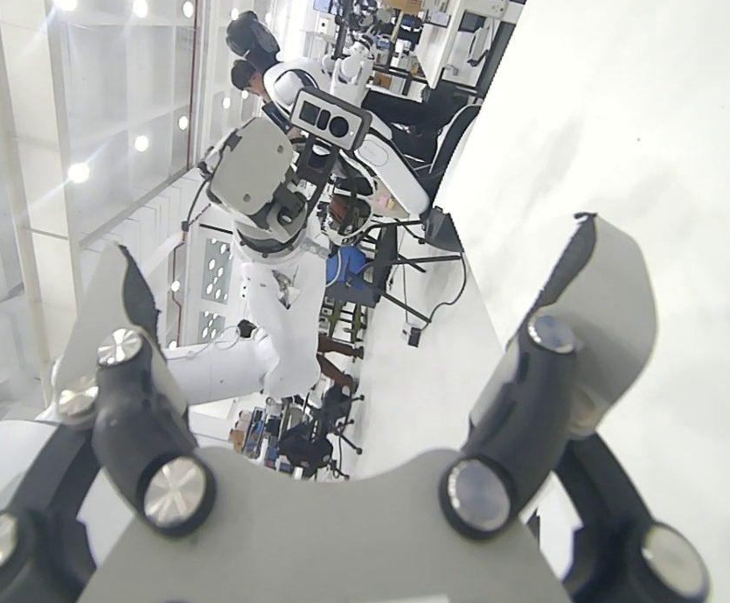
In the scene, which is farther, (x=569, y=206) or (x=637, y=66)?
(x=569, y=206)

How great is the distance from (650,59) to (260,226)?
28.7cm

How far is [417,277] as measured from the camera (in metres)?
3.441

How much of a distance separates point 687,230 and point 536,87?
0.257 m

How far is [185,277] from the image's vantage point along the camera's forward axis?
5.332 meters

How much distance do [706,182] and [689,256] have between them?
39mm

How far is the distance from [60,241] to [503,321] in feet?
14.301

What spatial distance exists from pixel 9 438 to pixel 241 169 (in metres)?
0.396

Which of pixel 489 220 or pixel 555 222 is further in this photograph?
pixel 489 220

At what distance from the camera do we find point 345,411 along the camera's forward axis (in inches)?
177.66

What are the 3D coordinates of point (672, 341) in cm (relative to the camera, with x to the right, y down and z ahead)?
(15.1, 1.6, 21.1)

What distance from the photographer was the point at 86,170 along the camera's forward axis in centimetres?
355.1

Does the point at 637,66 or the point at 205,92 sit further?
the point at 205,92

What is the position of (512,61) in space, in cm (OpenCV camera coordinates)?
(18.7, -30.0, 45.2)

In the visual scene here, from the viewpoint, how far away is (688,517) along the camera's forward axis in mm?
196

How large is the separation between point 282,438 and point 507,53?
4350 mm

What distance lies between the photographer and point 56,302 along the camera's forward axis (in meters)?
3.861

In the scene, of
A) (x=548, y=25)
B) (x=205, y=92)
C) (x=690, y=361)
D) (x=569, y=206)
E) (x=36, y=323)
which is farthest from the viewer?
(x=205, y=92)

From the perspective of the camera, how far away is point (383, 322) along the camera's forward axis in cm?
435.1

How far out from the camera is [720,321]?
189 mm

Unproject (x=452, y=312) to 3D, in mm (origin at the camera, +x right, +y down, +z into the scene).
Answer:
(553, 32, 2565)

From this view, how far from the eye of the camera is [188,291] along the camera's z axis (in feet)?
17.801

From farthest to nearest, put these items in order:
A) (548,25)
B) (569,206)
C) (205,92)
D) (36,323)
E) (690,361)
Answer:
(205,92), (36,323), (548,25), (569,206), (690,361)
